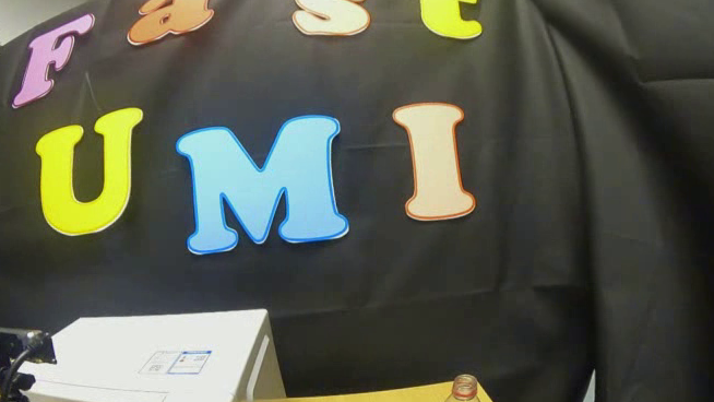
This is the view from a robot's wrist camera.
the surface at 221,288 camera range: 27 inches
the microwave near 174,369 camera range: 14 inches
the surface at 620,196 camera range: 22 inches
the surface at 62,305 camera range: 23 inches
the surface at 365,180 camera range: 30 inches
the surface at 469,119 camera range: 32 inches
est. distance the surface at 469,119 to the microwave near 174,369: 32 inches
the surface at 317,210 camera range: 29 inches
